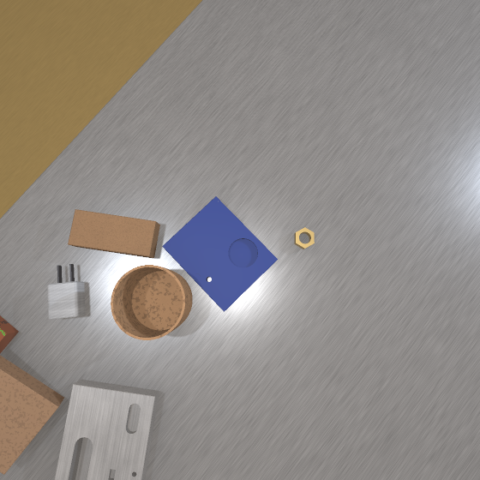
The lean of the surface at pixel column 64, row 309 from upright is 90 degrees.
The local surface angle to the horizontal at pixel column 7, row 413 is 14 degrees.
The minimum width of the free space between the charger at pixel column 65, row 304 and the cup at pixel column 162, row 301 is 4.5 cm.
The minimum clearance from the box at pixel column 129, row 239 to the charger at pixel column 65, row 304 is 1.8 cm.
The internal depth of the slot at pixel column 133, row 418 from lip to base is 0.6 cm.
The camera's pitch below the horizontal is 82 degrees.
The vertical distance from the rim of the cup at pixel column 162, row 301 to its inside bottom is 5.4 cm.
